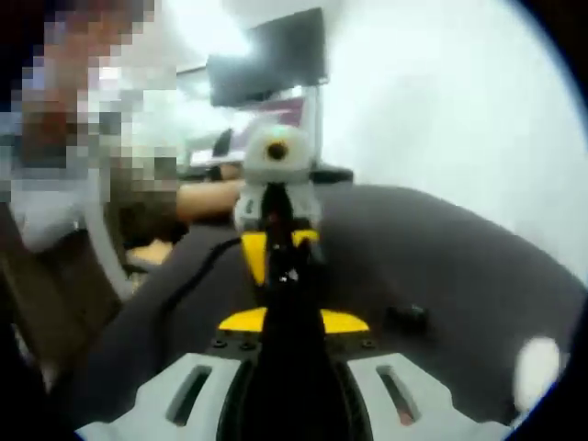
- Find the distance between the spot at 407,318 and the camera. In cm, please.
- 11.9 cm.
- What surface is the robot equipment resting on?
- A dark tabletop
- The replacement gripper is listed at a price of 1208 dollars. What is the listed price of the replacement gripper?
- 1208 dollars
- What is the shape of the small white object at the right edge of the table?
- It has a rounded, oval shape.
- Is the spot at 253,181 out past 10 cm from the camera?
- Yes.
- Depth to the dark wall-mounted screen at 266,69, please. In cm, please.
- 64.9 cm.
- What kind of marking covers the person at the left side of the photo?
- Blocky pixelation
